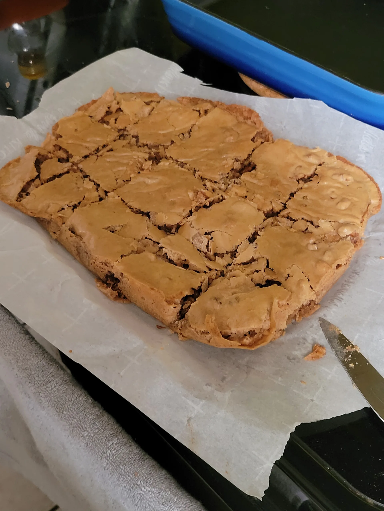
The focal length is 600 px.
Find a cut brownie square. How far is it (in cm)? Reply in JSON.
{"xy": [237, 314], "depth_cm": 48.2}
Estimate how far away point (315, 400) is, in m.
0.461
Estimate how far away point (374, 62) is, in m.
0.669
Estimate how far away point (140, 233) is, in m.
0.537
